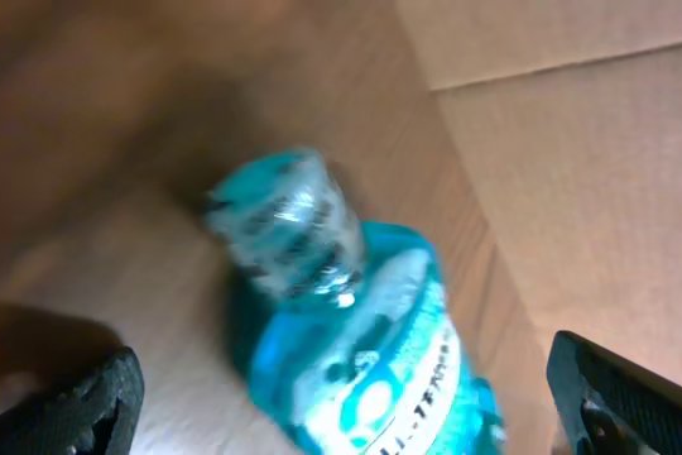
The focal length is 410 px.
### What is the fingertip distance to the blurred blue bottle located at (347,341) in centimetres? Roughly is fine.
1 cm.

